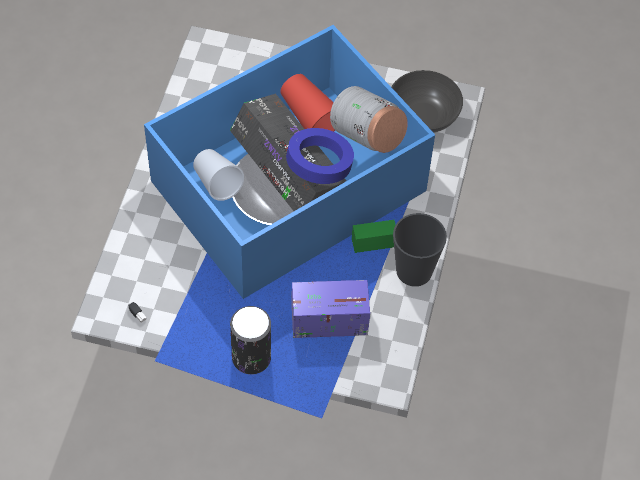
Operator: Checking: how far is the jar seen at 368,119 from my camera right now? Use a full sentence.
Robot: The jar seen at 368,119 lies at roughly 2.46 meters from the camera.
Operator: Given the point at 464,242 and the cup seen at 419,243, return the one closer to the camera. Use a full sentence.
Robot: Of the point at 464,242 and the cup seen at 419,243, the shallower in depth is the cup seen at 419,243.
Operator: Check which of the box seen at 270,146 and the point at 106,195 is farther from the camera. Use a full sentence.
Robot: Of the two, the box seen at 270,146 and the point at 106,195, the farther is the point at 106,195.
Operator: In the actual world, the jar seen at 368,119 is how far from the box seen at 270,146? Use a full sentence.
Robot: The jar seen at 368,119 and the box seen at 270,146 sit about 0.18 meters from each other.
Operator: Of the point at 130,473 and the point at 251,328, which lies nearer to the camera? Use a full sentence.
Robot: Between the point at 130,473 and the point at 251,328, the one closer to the camera is the point at 251,328.
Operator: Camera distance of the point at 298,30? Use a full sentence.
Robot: The range from the camera to the point at 298,30 is 3.86 meters.
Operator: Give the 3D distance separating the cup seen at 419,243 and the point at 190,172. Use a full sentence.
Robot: The cup seen at 419,243 and the point at 190,172 sit about 0.44 meters from each other.
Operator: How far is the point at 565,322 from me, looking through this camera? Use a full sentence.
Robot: The point at 565,322 sits 3.40 meters from the camera.
